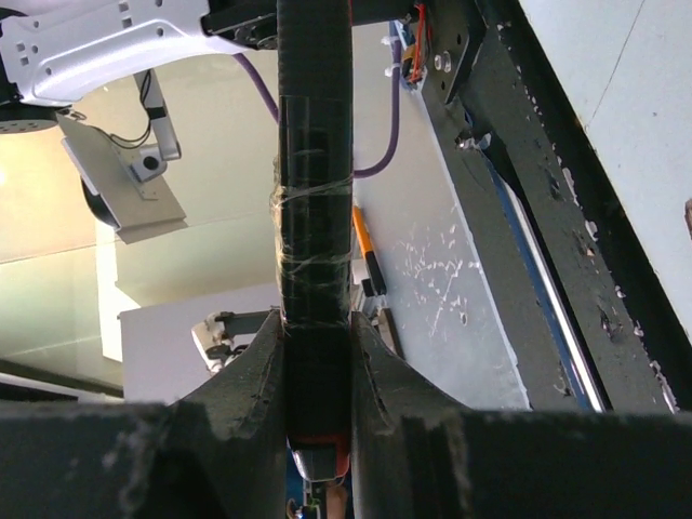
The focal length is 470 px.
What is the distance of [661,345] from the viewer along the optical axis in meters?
0.195

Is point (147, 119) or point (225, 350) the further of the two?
point (225, 350)

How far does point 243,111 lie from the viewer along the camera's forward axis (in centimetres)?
132.3

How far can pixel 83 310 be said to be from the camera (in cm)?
191.5

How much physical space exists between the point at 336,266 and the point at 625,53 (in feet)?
0.507

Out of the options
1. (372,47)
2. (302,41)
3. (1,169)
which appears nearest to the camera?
(302,41)

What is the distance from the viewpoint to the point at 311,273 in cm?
10.7

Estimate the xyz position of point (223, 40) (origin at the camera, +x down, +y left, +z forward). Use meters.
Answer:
(-0.150, 0.084, 0.313)

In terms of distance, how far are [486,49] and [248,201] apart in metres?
1.416

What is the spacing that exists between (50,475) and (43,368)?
2.714m

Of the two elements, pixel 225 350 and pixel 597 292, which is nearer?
pixel 597 292

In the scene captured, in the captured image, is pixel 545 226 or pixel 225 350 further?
pixel 225 350

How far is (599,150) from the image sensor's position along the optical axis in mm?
207

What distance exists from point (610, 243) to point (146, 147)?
0.747 m

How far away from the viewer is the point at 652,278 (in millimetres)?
195

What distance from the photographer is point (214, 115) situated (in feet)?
4.282

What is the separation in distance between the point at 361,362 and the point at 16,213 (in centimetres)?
168.5

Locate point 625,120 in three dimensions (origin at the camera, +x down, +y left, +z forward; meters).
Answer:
(-0.055, -0.110, 0.189)

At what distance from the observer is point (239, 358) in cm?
9.9

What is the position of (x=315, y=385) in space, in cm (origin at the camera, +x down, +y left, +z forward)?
(2.9, 0.7, 10.9)

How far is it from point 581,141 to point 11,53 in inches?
16.19

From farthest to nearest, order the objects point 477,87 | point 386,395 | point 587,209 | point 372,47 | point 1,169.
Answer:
point 1,169 > point 372,47 > point 477,87 > point 587,209 > point 386,395

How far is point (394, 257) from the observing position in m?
0.600

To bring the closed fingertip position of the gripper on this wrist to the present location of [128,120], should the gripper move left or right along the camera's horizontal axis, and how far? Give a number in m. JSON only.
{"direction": "left", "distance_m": 0.367}

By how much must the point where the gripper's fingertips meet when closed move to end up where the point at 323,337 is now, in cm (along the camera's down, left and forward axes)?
(0.0, -0.3, -4.0)

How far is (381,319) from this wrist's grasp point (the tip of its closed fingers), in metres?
0.582

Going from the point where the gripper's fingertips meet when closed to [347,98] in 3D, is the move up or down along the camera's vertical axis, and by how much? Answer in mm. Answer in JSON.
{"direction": "up", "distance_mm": 53}
